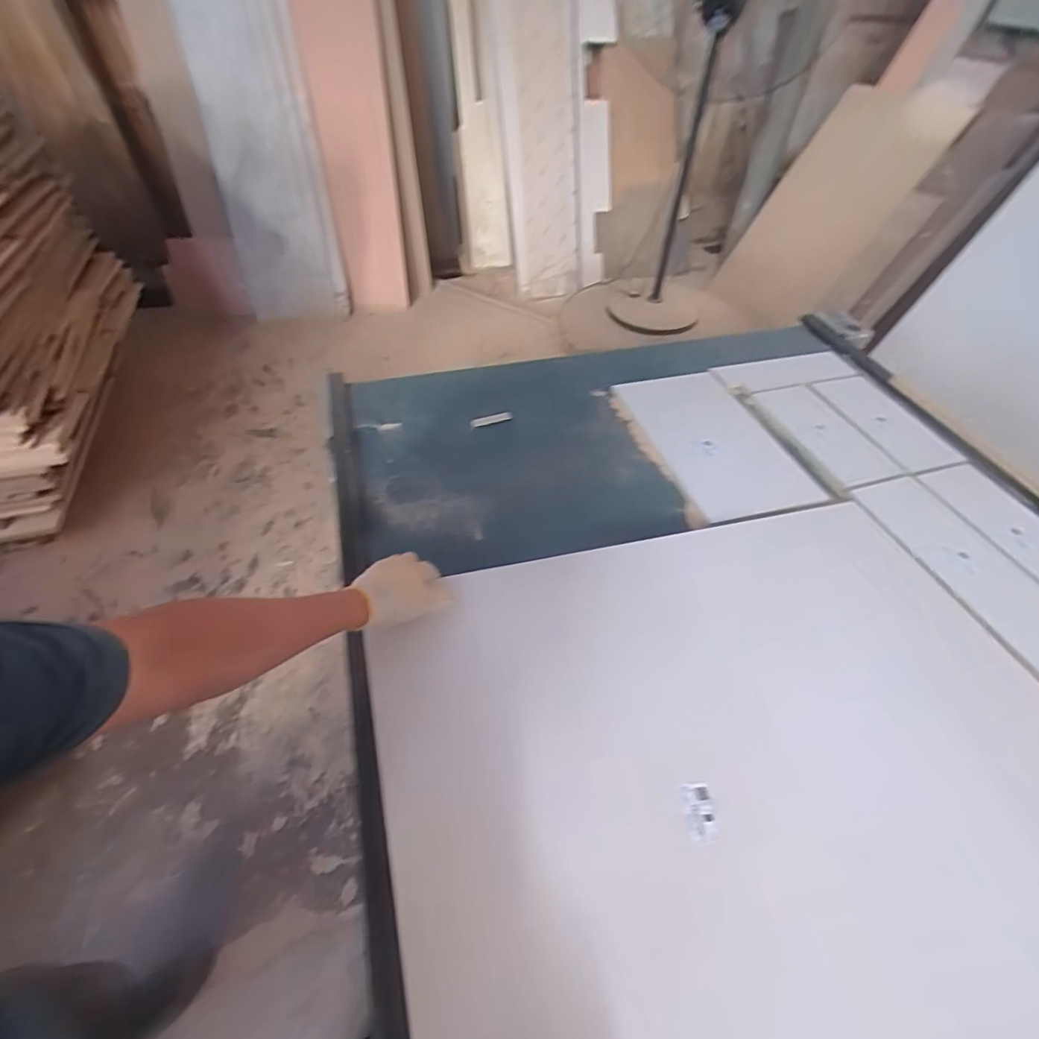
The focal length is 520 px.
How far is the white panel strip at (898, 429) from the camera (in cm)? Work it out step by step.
Edge pixels: (813, 384), (964, 460)
Physical size ≈ 37.6 cm
Apparent size = √((964 - 813)² + (460 - 384)²) = 169 px
Distance = focal length × physical size / apparent size = 520 × 37.6 / 169 = 115.7 cm
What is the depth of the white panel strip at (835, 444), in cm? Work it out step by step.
Edge pixels: (752, 395), (901, 474)
Physical size ≈ 36.7 cm
Apparent size = √((901 - 752)² + (474 - 395)²) = 169 px
Distance = focal length × physical size / apparent size = 520 × 36.7 / 169 = 112.9 cm
